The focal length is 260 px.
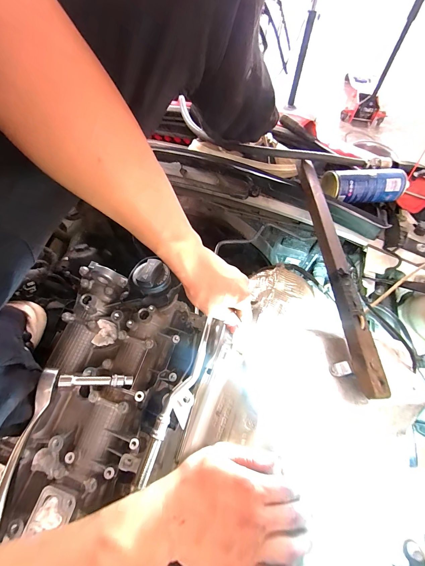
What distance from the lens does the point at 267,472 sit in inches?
10.17

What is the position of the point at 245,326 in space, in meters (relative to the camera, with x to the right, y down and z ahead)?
(0.044, 0.059, 0.347)

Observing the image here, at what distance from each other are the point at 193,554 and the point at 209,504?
0.123 ft

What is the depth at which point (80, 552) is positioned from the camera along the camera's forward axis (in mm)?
192

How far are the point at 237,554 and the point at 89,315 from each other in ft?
1.116

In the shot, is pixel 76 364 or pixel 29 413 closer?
pixel 29 413

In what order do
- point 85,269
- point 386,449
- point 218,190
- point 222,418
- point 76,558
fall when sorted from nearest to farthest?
point 76,558, point 222,418, point 386,449, point 85,269, point 218,190

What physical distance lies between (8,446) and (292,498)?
36.0 centimetres

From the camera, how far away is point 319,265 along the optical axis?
2.316ft

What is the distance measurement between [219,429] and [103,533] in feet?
0.452

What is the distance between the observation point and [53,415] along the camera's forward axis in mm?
366

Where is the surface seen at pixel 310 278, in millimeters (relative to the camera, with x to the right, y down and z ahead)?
(202, -9, 525)

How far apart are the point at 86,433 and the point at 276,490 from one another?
254mm

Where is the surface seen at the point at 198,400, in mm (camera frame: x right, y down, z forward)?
(-17, 148, 322)

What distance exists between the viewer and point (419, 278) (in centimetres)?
47.4

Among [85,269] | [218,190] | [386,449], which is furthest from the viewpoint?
[218,190]

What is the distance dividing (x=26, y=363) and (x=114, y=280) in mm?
161

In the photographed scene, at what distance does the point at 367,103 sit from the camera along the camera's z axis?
1.975 m

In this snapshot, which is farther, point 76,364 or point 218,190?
point 218,190

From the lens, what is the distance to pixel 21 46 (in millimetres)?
128

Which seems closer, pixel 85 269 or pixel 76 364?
pixel 76 364

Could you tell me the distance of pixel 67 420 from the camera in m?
0.373

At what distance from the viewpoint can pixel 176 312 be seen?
1.455 ft
